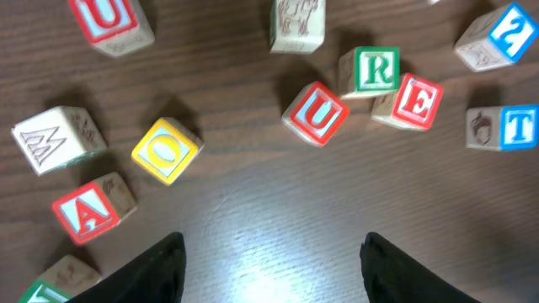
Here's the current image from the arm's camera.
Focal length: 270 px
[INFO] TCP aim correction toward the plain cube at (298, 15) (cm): right 1.7, then up 7.4
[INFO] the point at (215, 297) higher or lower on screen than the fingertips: lower
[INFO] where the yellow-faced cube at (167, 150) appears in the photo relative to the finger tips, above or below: above
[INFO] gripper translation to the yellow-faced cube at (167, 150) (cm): left 6.2, then up 0.1, then forward 7.6
